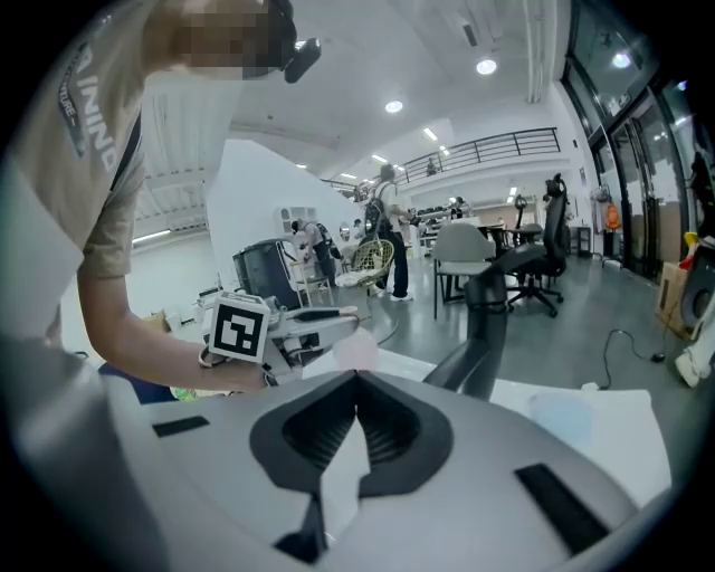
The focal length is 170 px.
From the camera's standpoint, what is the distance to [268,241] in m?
2.091

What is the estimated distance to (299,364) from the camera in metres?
0.223

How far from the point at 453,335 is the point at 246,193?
374.2cm

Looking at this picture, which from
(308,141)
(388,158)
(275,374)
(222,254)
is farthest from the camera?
(388,158)

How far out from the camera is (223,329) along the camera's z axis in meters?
0.162

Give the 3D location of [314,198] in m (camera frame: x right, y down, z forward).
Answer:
(-1.082, -2.114, 3.682)

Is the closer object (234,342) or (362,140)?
(234,342)

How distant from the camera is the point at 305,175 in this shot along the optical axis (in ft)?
11.426

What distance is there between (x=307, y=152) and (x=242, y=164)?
435.0cm

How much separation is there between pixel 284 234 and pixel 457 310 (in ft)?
10.843

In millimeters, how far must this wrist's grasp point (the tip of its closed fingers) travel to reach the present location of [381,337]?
1309

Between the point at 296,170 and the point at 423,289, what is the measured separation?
3.746 metres

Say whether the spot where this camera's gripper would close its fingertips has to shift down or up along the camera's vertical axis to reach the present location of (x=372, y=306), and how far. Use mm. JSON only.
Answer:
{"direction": "down", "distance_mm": 196}

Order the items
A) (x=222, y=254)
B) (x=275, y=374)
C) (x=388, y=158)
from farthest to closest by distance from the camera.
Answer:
1. (x=388, y=158)
2. (x=222, y=254)
3. (x=275, y=374)

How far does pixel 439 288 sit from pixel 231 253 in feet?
10.247

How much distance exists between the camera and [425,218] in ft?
18.208

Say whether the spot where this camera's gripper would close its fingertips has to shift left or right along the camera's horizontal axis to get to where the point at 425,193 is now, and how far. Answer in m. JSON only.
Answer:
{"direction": "right", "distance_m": 2.208}

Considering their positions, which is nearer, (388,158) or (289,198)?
(289,198)

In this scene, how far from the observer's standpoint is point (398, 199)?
164.3cm

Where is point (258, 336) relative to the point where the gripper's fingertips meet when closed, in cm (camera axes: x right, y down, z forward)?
(-11.0, 0.5, 6.7)

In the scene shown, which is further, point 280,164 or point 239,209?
point 280,164

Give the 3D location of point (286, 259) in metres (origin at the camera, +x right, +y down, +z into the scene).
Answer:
(-1.058, -0.392, 2.307)

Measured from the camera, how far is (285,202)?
125.06 inches

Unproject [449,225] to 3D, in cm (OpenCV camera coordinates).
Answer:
(60.6, -41.8, 102.6)

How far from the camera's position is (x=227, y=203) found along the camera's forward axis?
213.1 centimetres

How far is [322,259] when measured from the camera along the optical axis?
3.249m

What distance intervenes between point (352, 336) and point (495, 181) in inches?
250.79
